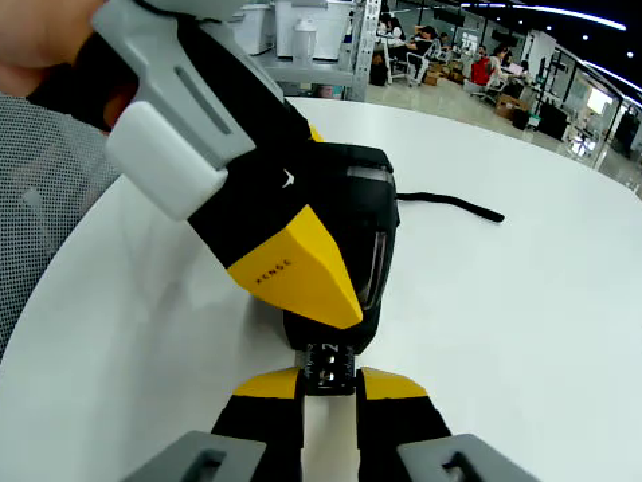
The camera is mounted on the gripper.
Say the depth of point (398, 97). In centimeters, please. Return JSON.
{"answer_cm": 300.2}
Depth reading at the black tape measure @ (359, 232)? In centimeters, please. Return JSON.
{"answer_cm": 10.0}
How far back from the lens is point (441, 0)? In centimeters, please. Return JSON.
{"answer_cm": 354.5}
depth of point (175, 308)
In centimeters, please. Return JSON.
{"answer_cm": 14.7}
